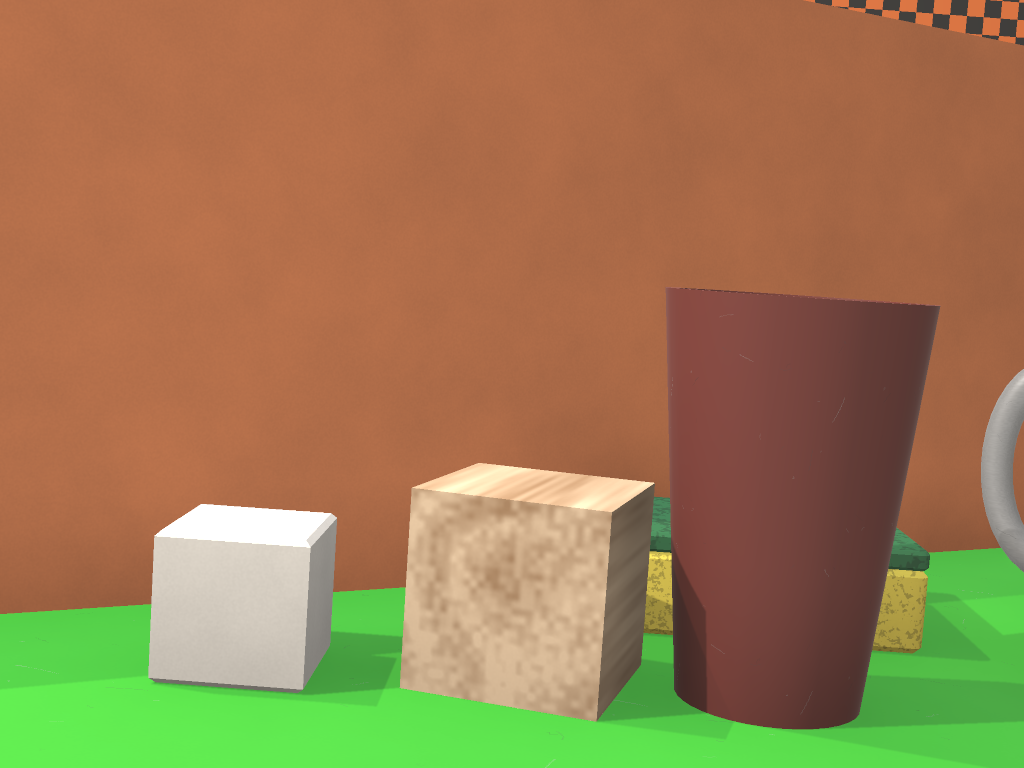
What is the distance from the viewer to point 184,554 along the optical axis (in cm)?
32.9

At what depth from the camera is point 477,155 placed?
443 mm

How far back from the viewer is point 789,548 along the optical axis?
322mm

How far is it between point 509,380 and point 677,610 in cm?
13.5

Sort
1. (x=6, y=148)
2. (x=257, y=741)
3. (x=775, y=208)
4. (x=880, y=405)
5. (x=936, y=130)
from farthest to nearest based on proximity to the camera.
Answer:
(x=936, y=130)
(x=775, y=208)
(x=6, y=148)
(x=880, y=405)
(x=257, y=741)

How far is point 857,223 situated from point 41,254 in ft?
1.030

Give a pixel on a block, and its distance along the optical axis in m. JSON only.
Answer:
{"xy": [526, 588], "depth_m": 0.330}

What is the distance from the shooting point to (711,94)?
487mm

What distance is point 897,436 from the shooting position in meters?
0.325

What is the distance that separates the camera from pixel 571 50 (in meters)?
0.456

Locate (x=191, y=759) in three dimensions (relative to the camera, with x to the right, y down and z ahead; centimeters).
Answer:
(-7.0, 8.2, 28.5)

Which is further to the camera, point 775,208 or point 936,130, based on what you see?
point 936,130

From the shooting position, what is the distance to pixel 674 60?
47.7 cm

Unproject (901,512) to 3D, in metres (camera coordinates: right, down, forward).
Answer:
(0.166, 0.055, 0.558)

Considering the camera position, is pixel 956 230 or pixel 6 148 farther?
pixel 956 230

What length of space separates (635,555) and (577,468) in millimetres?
123

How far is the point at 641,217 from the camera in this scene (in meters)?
0.478

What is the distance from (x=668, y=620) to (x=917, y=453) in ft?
0.658
